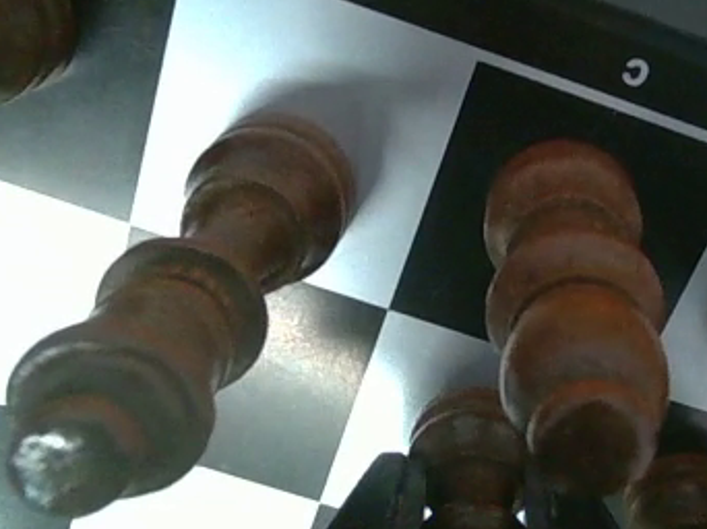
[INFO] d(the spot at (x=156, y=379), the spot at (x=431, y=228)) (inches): 1.8
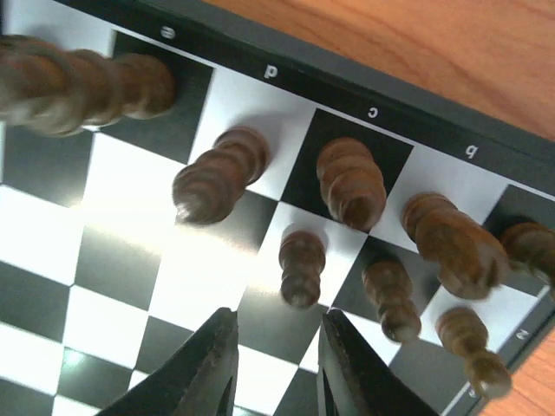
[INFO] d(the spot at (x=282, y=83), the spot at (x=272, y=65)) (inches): 0.2
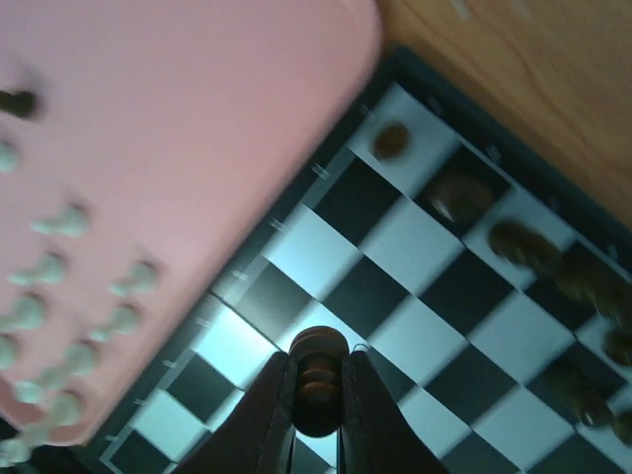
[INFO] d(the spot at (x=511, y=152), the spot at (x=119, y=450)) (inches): 10.1
